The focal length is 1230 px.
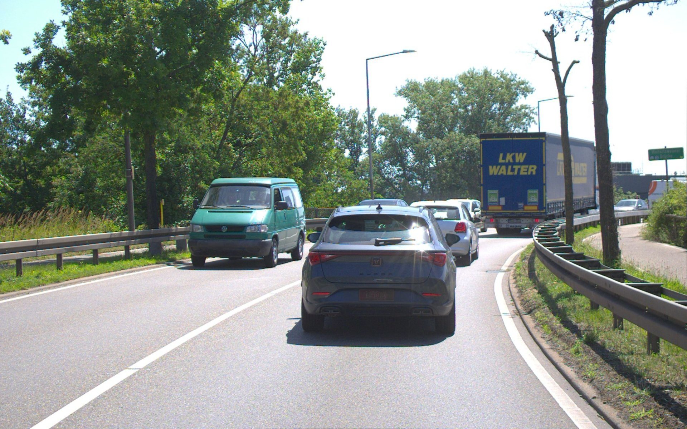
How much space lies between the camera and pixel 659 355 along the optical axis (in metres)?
10.7

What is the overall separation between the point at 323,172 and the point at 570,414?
4490 cm

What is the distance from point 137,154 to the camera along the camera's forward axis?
124 feet

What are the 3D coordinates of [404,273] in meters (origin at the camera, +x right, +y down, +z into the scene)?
(0.65, 0.65, 12.66)

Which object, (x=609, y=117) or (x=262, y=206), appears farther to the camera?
(x=262, y=206)

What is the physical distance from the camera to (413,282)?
12.6 metres

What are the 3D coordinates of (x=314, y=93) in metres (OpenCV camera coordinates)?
(-1.16, -5.09, 54.01)

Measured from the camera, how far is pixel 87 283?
2126 centimetres

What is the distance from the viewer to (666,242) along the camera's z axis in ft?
105

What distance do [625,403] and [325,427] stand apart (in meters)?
2.21

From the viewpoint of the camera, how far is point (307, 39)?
49.2 meters

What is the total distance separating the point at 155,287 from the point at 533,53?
12.9m

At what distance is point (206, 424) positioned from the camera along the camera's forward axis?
27.4 feet

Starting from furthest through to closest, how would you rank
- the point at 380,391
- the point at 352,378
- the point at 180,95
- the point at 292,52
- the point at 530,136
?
the point at 292,52
the point at 530,136
the point at 180,95
the point at 352,378
the point at 380,391

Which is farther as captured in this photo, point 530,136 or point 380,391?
point 530,136

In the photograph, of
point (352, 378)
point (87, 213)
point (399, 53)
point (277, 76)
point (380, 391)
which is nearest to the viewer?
point (380, 391)

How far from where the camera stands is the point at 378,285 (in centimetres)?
1265

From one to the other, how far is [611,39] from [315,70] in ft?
120

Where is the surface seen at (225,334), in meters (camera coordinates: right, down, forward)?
(-1.30, 1.39, 13.77)

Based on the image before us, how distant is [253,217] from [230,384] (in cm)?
1662

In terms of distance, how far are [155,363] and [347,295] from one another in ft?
7.68

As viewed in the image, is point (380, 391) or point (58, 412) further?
point (380, 391)

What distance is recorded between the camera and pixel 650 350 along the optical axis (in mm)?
11162
